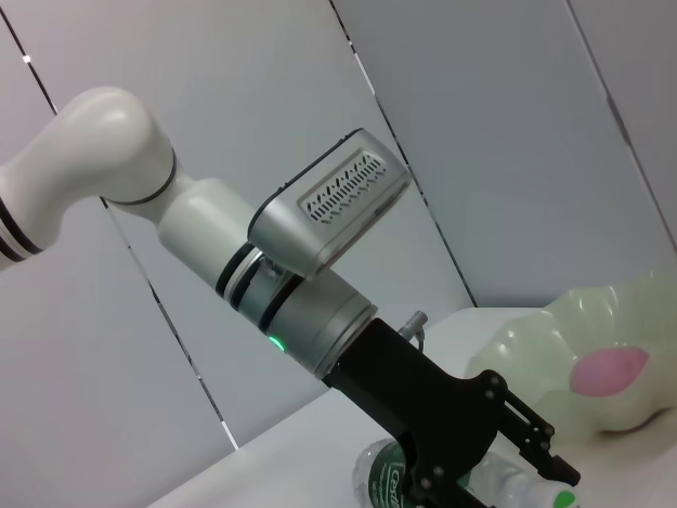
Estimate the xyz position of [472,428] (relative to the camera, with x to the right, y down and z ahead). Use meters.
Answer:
(0.075, 0.098, 0.367)

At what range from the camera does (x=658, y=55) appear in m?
0.532

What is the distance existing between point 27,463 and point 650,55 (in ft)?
2.597

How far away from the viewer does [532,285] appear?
0.842 meters

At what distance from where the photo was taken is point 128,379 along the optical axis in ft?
2.752

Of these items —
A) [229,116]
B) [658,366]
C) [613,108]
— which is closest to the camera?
[658,366]

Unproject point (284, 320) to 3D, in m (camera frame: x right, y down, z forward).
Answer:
(-0.033, 0.040, 0.395)

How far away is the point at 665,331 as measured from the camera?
0.560m

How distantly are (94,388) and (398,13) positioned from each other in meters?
0.599

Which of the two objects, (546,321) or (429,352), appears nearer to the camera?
(546,321)

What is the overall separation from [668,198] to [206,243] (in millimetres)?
420

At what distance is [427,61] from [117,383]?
55.9 centimetres

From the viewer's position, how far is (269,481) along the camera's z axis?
0.710m

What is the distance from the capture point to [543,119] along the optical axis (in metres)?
0.681

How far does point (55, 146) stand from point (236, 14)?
55.1cm

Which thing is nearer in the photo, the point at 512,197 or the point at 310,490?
the point at 310,490

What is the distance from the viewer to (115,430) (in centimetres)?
83.1

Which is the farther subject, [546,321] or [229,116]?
[229,116]

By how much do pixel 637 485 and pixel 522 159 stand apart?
1.349 feet

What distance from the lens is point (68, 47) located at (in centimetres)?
83.8

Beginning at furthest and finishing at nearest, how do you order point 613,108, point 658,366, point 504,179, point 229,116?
point 229,116 → point 504,179 → point 613,108 → point 658,366

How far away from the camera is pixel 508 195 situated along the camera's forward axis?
79.7 centimetres

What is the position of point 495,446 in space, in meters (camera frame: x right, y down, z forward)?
(0.130, 0.160, 0.546)
